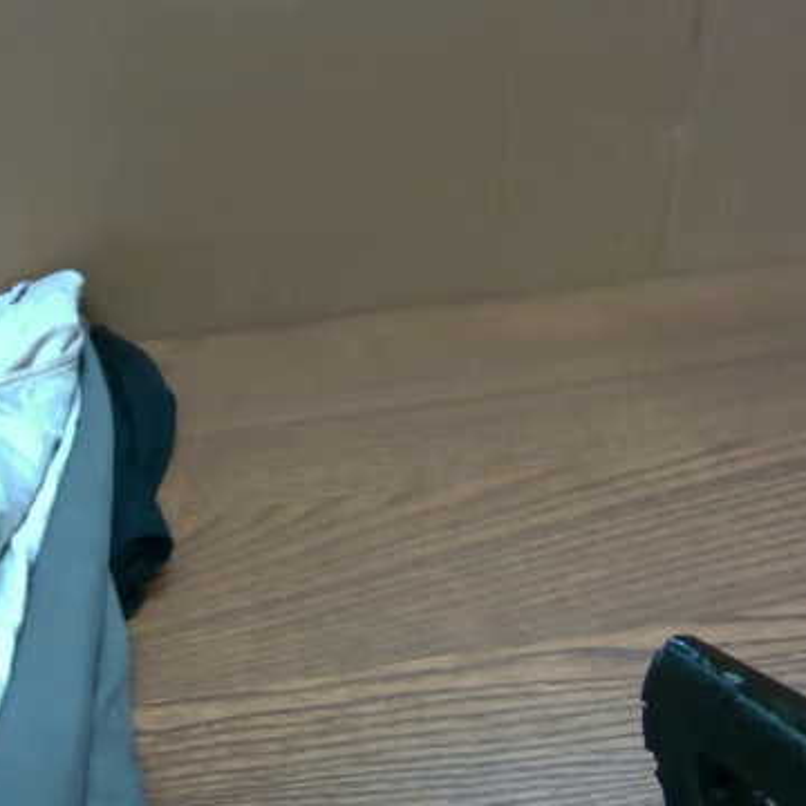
(1) Which is closer to your fingertips, the grey garment @ <59, 760> or the black garment @ <142, 399>?
Solution: the grey garment
